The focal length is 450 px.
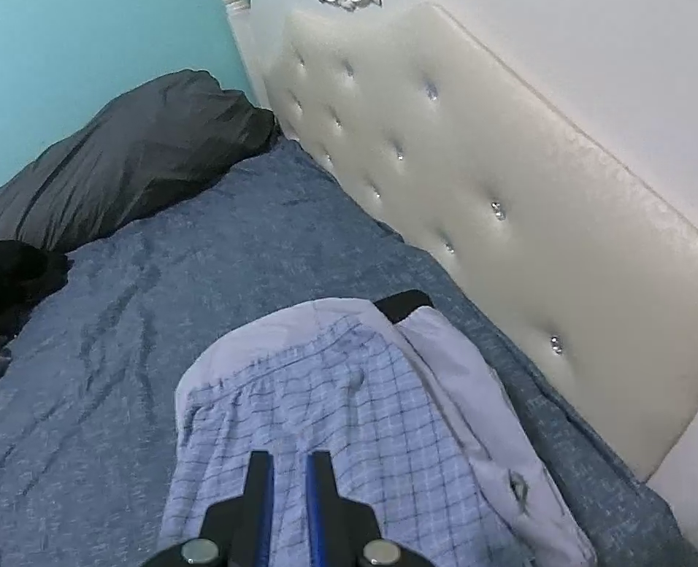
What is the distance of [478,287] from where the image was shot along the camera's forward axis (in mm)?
501

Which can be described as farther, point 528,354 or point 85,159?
point 85,159

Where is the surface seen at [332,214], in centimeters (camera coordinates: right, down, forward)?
(-2.6, -11.9, 76.2)

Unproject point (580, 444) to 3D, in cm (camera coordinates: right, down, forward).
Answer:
(20.9, 13.1, 34.2)

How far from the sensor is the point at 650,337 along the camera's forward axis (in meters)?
0.27

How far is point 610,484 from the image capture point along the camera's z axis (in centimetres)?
29.9

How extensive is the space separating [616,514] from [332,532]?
32.0 centimetres

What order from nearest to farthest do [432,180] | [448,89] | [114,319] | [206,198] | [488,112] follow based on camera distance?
[488,112], [448,89], [432,180], [114,319], [206,198]

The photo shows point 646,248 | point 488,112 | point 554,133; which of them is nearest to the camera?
point 646,248

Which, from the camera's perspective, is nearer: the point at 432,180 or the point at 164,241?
the point at 432,180

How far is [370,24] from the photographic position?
0.47 meters

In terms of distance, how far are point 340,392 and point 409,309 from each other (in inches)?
4.78

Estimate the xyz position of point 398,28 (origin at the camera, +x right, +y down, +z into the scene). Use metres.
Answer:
(0.060, -0.274, 0.425)

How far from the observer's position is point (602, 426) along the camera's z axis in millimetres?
351

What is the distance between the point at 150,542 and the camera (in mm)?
361

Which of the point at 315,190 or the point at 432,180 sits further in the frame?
the point at 315,190

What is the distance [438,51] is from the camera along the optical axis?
38.7cm

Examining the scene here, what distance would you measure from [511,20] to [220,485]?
0.42m

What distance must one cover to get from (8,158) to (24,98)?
182mm

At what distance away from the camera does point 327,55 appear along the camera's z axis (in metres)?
0.61

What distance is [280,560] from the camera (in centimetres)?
22.5

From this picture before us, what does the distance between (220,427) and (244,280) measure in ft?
1.25

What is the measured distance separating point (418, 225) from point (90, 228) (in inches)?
29.29
